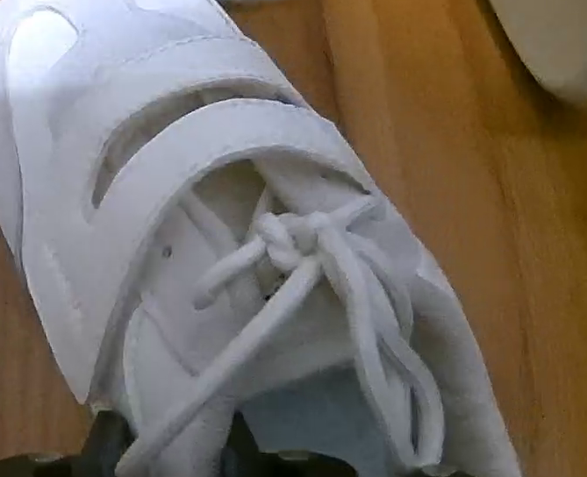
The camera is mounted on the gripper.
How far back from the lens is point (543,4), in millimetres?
239 mm
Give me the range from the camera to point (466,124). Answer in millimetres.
263 mm
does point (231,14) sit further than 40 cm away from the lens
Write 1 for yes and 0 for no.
0
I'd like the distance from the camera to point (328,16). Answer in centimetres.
25.9 cm
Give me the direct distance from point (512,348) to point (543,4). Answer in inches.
5.4 in
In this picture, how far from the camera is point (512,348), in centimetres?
24.4 cm
